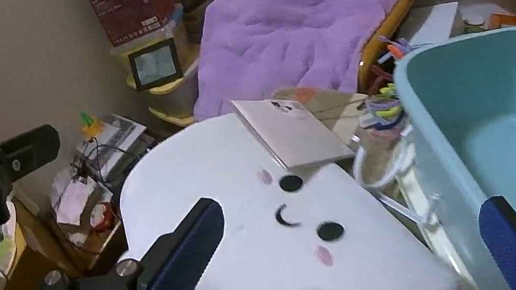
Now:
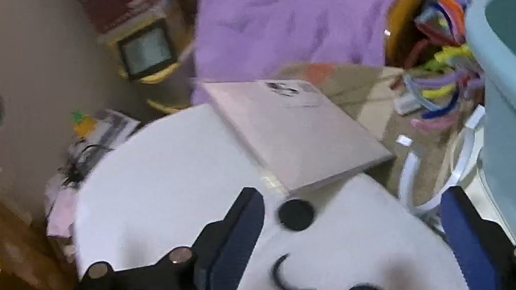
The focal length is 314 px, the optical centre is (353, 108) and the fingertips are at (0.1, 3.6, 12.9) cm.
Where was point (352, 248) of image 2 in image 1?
[324, 204]
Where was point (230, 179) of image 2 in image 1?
[250, 161]
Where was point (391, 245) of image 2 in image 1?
[349, 204]
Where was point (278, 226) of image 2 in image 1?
[280, 188]
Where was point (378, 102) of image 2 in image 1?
[348, 118]
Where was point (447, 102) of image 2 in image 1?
[394, 119]
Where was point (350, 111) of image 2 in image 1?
[327, 124]
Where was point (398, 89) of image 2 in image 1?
[362, 109]
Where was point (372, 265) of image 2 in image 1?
[336, 213]
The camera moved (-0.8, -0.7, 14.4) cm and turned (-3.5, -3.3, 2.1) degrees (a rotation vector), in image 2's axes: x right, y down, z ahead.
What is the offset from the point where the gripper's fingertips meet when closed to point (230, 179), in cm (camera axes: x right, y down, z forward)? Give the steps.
Match in image 1: (250, 161)
Lens distortion: significant, but it mostly cancels in the depth
With the camera's turn undone = (250, 161) rotated by (3.5, 3.3, -2.1) degrees = (272, 144)
Disparity in x = 272 - 230 = 42 px
Pixels from centre = 272 - 353 = -81 px
Depth = (focal length × move right - pixels from centre × move ahead) / disparity = (314 × (-0.8) - (-81) × 14.4) / 42 = (-251.2 - (-1166.4)) / 42 = 915.2 / 42 = 21.8 cm
Right of the camera ≈ -9.2 cm
Down from the camera ≈ 5.3 cm
Offset = (right, down, depth) - fingertips = (-9.2, 5.3, 21.8) - (0.1, 3.6, 12.9) = (-9.3, 1.7, 8.9) cm
Between the fingers? no
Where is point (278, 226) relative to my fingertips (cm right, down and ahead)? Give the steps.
Match in image 1: (280, 188)
Lens distortion: small
With the camera's turn undone = (280, 188) rotated by (3.5, 3.3, -2.1) degrees = (302, 169)
Disparity in y = 169 - 226 = -57 px
Pixels from centre = 169 - 108 = 61 px
Depth = (focal length × move down - pixels from centre × move ahead) / disparity = (314 × (-0.7) - 61 × 14.4) / (-57) = (-219.8 - 878.4) / (-57) = -1098.2 / (-57) = 19.3 cm
Right of the camera ≈ -5.0 cm
Down from the camera ≈ 7.8 cm
Offset = (right, down, depth) - fingertips = (-5.0, 7.8, 19.3) - (0.1, 3.6, 12.9) = (-5.1, 4.2, 6.4) cm
Between the fingers? no
